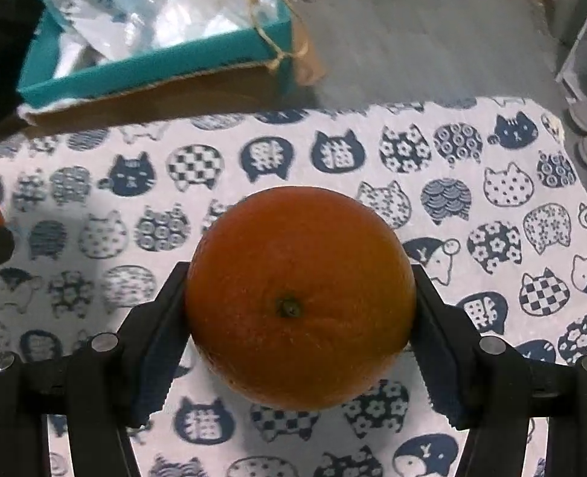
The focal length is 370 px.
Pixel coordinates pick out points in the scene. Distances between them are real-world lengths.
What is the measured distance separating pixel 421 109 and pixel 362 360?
23.8 cm

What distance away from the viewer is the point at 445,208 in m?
0.254

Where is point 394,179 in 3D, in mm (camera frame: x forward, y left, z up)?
(259, -73, 41)

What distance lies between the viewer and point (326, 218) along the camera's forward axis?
90mm

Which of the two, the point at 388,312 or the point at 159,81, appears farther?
the point at 159,81

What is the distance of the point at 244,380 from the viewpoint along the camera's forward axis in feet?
0.297

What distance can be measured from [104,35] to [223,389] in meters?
0.429

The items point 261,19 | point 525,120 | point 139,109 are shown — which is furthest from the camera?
point 139,109

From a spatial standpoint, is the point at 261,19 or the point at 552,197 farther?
the point at 261,19

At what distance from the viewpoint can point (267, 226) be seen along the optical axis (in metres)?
0.090

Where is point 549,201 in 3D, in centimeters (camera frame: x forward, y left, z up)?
(23.4, -19.4, 2.0)

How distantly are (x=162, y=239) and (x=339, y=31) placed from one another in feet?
2.863

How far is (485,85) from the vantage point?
80.8 cm

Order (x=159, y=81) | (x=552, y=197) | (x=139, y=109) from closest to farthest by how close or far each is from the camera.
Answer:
(x=552, y=197)
(x=159, y=81)
(x=139, y=109)

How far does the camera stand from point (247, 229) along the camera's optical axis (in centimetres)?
9.2

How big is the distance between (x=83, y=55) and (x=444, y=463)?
58.9cm

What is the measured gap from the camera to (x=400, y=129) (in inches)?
10.41

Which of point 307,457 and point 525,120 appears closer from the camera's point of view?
point 307,457

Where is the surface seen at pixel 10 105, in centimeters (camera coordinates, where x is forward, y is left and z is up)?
(63.0, 65.2, 26.9)

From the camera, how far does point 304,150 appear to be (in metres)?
0.259

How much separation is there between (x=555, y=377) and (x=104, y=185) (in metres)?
0.290

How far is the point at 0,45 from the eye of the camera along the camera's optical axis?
42.8 centimetres
